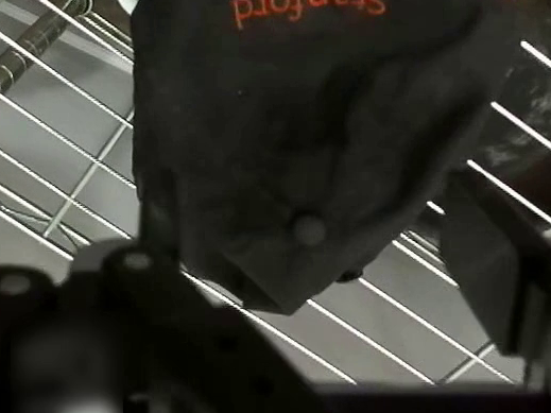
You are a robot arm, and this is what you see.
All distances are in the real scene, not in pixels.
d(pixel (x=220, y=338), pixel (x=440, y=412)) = 2.8 centimeters.
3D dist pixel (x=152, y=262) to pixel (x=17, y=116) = 100.2 centimeters.
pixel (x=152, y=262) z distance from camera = 12.3 centimeters.
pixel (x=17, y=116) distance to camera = 105.5 centimeters.
